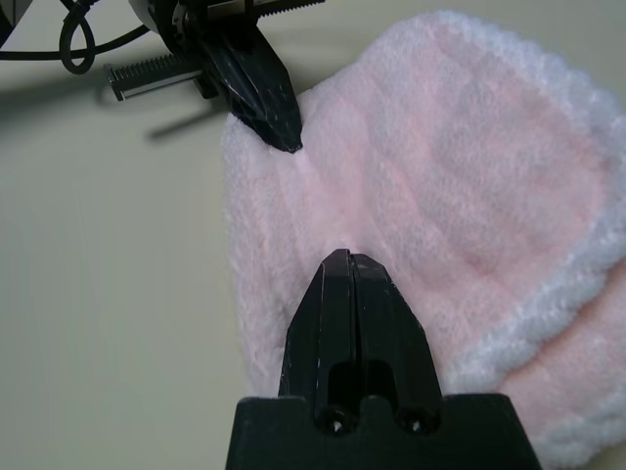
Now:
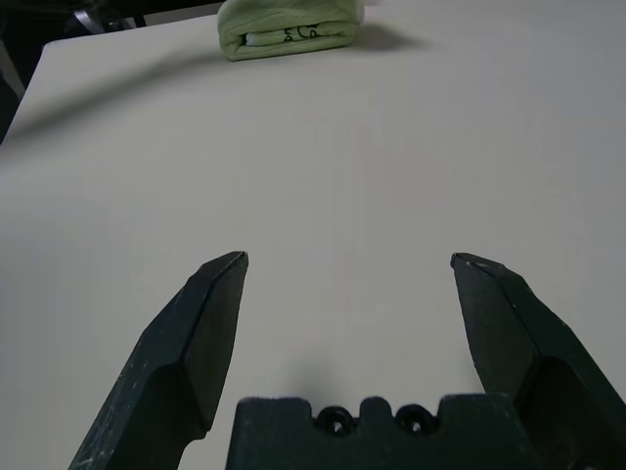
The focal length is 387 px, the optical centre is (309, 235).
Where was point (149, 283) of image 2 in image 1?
[85, 393]
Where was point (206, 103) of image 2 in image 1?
hidden
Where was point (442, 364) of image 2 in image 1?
out of view
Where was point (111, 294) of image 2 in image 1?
[19, 409]
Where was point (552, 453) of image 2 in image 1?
on the gripper
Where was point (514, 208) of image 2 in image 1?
out of view
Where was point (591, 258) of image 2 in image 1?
out of view
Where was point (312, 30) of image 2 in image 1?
out of view
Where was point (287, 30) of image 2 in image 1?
out of view
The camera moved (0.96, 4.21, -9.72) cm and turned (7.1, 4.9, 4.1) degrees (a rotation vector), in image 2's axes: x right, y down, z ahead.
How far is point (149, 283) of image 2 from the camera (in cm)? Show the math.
In image 1: (85, 393)
Lens distortion: small
Corrected for the turn = (85, 393) rotated by (-7.1, -4.9, -4.1) degrees = (37, 483)
Parallax in y = 483 − 283 = 200 px
Pixels from centre = 483 − 235 = 248 px
Depth = (focal length × move down − pixels from centre × move ahead) ÷ parallax = (387 × 4.21 − 248 × (-9.72)) ÷ 200 = (1629.27 − (-2410.56)) ÷ 200 = 4039.83 ÷ 200 = 20.2 cm
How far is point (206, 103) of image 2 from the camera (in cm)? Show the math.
In image 1: hidden, so can't triangulate
Depth ≈ 37.1 cm
